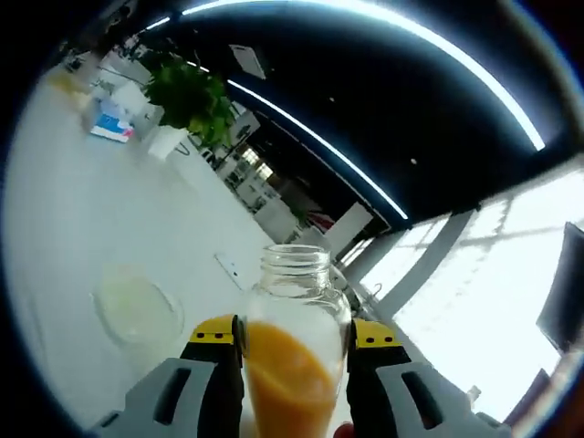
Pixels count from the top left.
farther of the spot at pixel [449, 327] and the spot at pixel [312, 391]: the spot at pixel [449, 327]
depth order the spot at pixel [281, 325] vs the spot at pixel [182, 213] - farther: the spot at pixel [182, 213]
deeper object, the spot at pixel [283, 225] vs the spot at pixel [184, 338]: the spot at pixel [283, 225]
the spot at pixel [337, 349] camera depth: 3 inches
